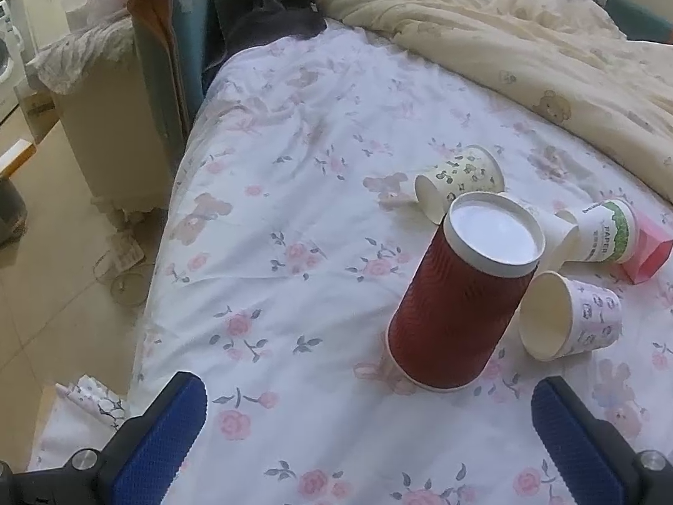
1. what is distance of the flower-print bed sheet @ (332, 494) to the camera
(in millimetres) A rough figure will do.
205 millimeters.
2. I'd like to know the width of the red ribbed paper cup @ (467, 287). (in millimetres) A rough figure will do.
64 millimeters.
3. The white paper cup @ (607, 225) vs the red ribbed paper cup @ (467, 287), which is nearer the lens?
The red ribbed paper cup.
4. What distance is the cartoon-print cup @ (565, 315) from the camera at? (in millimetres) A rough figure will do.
256 millimeters.
